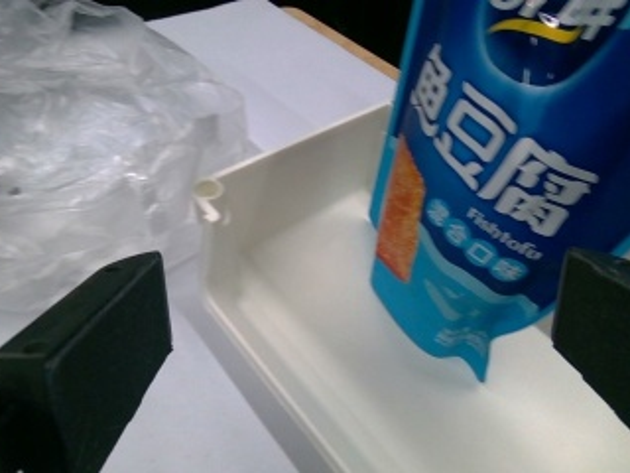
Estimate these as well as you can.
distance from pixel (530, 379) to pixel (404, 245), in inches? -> 4.9 inches
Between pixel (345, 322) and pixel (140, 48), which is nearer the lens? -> pixel (345, 322)
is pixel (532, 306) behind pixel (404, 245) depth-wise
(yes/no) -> no
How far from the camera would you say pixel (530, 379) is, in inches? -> 11.0 inches
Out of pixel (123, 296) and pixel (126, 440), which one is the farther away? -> pixel (126, 440)
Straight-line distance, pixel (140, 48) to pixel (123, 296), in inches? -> 13.9 inches
